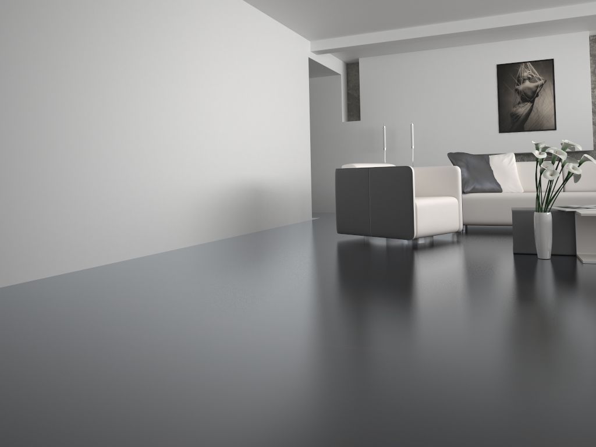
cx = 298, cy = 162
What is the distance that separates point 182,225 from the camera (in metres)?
4.41

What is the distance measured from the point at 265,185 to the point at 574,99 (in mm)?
4488

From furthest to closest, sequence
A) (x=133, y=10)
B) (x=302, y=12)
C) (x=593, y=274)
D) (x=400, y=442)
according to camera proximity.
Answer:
(x=302, y=12) > (x=133, y=10) > (x=593, y=274) > (x=400, y=442)

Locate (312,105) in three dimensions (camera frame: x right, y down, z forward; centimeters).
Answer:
(24, -95, 863)

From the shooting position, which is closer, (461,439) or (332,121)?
(461,439)

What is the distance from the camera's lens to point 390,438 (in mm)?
1126

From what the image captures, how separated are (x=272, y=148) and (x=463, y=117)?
3.25m

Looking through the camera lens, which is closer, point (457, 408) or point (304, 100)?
point (457, 408)

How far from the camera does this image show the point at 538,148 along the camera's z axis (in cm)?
345

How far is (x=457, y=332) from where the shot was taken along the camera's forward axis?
6.16 feet

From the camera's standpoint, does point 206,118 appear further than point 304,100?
No

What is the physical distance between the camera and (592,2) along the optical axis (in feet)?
19.1

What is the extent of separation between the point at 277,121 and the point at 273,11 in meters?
1.27

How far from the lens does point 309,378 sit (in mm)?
1473

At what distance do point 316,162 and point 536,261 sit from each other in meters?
5.41

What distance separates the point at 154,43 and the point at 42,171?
1489 millimetres

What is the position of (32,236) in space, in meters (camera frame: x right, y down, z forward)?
(-1.59, 0.45, 3.07)

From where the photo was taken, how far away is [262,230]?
5.74 meters

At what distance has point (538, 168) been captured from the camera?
5.58 meters

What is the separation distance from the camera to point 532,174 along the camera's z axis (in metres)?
5.57

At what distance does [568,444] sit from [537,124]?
22.5 ft

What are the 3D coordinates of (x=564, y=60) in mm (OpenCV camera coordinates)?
(3693, -1411, 7107)

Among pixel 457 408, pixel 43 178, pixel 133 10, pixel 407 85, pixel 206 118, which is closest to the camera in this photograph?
pixel 457 408
